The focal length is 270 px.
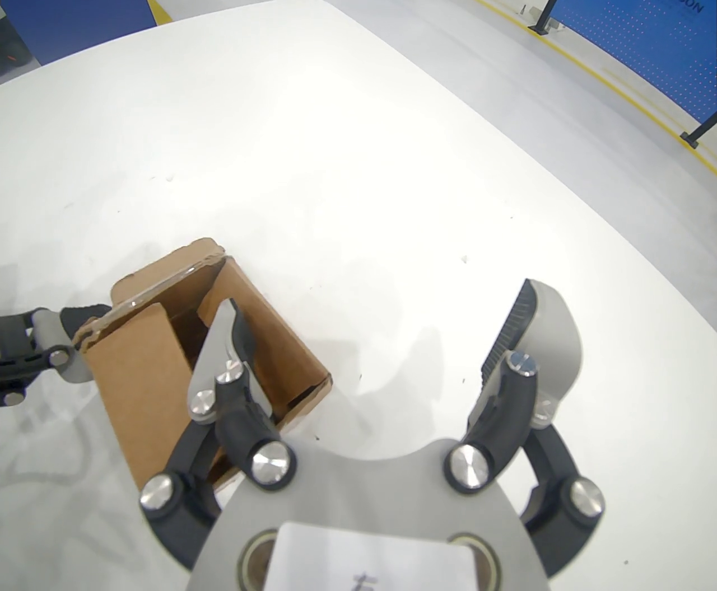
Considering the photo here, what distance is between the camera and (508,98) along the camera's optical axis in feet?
5.19

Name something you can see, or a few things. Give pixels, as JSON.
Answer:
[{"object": "open carton", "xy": [140, 374]}]

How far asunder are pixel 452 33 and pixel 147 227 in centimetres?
256.4

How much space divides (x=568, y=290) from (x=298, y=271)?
247 mm

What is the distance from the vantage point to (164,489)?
6.2cm

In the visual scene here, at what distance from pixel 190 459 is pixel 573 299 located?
0.991ft

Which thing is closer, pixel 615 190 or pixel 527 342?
pixel 527 342

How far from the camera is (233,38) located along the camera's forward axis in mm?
347

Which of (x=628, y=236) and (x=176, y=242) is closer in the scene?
(x=176, y=242)

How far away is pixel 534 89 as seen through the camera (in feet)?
5.50

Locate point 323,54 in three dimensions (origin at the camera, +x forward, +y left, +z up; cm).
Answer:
(35.6, 5.5, 31.4)

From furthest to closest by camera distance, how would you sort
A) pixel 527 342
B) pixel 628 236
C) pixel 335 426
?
pixel 628 236 → pixel 335 426 → pixel 527 342

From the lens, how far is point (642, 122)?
174.9 cm

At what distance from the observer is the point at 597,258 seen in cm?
27.0

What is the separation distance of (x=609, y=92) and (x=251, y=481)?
297.3 cm

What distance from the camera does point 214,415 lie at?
0.08 meters

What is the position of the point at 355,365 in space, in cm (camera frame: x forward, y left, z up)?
(19.5, 0.5, -6.0)

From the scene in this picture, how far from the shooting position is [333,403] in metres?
0.18
